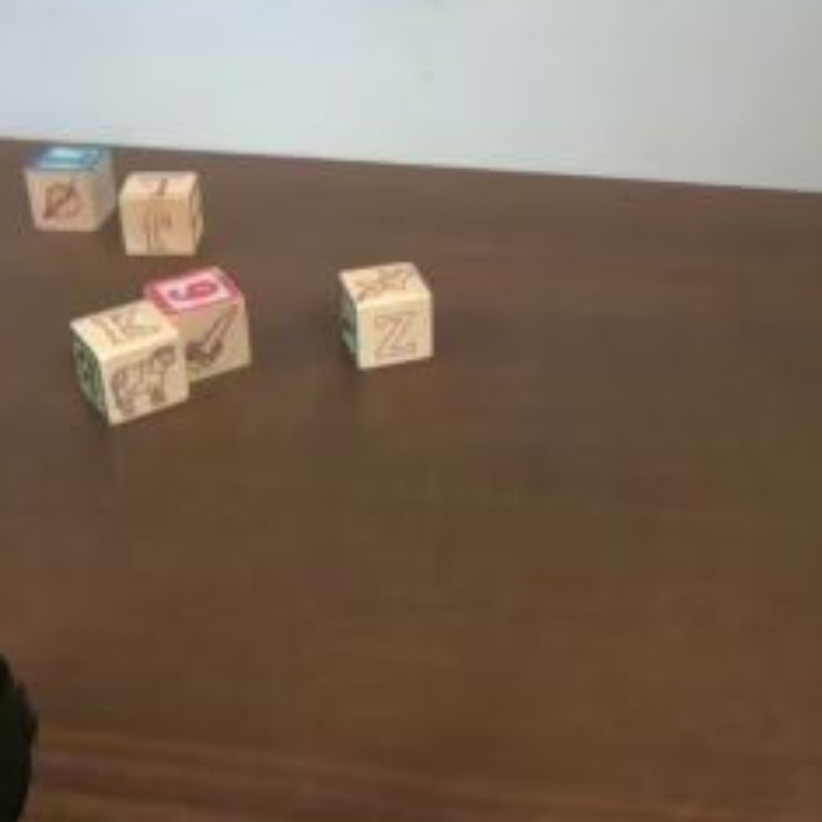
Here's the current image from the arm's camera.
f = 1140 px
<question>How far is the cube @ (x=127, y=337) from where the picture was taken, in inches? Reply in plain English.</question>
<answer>Along the camera's viewing axis, the cube @ (x=127, y=337) is 16.1 inches out.</answer>
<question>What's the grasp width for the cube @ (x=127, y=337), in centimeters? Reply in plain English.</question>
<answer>For the cube @ (x=127, y=337), the width is 3.7 centimeters.</answer>
